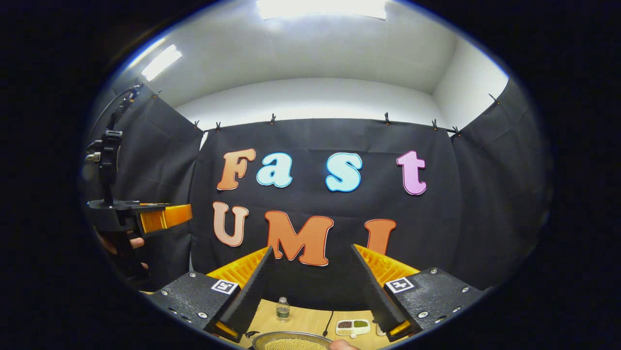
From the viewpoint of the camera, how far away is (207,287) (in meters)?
0.056

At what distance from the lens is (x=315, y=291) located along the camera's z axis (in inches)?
19.26

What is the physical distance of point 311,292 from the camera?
1.605 feet
